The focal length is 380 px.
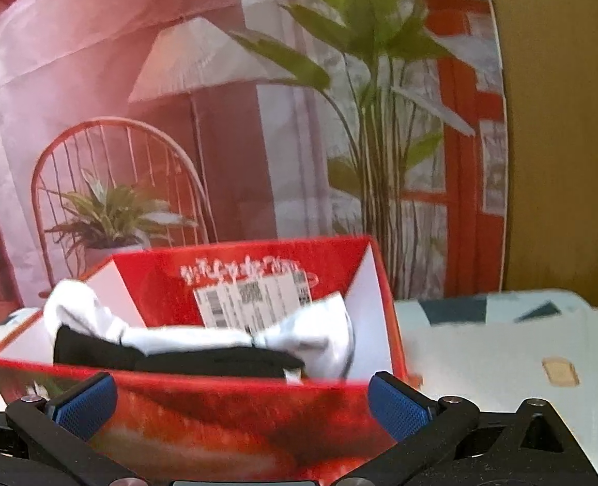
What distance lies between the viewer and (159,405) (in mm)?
198

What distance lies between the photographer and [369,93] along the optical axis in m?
0.55

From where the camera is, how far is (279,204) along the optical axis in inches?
24.97

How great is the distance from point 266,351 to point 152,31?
0.56 meters

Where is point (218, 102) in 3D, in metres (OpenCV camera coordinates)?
(-0.123, -0.228, 0.583)

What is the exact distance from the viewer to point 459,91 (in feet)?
1.74

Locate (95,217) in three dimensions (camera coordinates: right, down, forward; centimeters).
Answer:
(-39.2, -5.6, 67.8)

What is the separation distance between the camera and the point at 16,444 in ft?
0.20

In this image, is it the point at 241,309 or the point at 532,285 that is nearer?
the point at 241,309

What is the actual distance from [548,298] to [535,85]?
318mm

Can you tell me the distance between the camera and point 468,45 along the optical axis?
50.0 cm

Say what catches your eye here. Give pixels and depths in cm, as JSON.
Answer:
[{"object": "black sock", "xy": [179, 357], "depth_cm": 25.2}]

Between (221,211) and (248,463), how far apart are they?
1.619ft

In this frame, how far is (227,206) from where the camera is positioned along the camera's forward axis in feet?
2.12

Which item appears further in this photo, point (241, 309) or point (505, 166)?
point (505, 166)

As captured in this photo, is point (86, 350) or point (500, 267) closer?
point (86, 350)

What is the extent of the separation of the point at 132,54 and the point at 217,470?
63.5 centimetres

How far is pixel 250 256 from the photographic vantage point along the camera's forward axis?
0.41 metres
